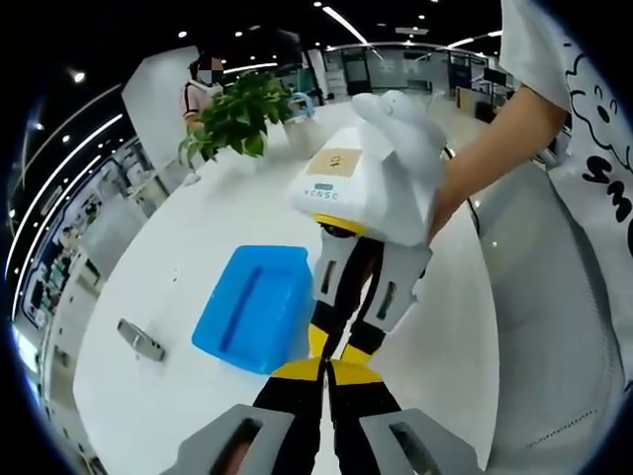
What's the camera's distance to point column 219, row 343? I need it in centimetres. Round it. It's 25 cm away.
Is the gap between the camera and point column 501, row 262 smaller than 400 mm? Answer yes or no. yes
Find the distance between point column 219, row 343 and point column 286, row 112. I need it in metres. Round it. Looks like 0.64 m.
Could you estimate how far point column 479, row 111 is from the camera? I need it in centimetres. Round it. Approximately 249 cm.
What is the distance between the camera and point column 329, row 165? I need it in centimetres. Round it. About 9 cm.
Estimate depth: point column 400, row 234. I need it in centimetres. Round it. It's roughly 10 cm from the lens.
